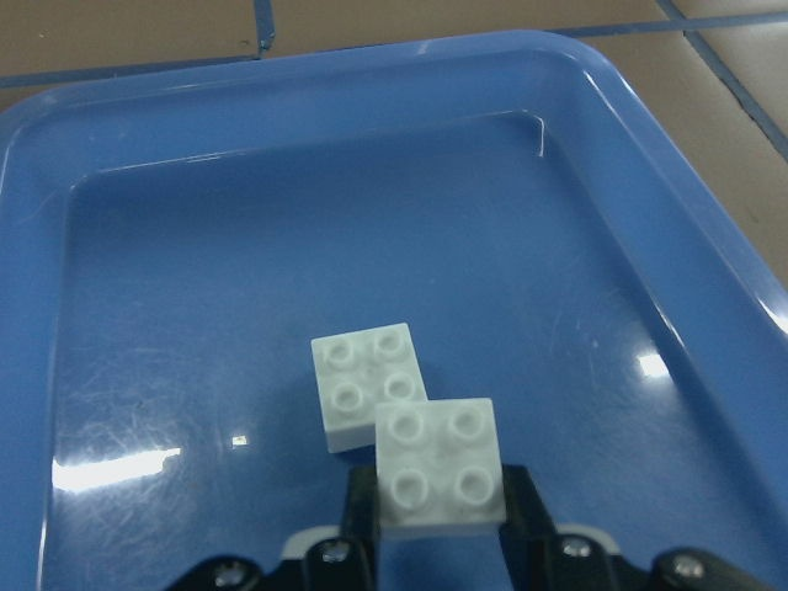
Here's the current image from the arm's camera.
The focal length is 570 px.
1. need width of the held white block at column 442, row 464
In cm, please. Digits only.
3.1
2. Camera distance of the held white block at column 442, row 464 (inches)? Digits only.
5.6
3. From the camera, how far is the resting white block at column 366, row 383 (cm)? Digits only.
17.2
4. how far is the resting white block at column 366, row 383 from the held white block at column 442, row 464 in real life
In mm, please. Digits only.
40
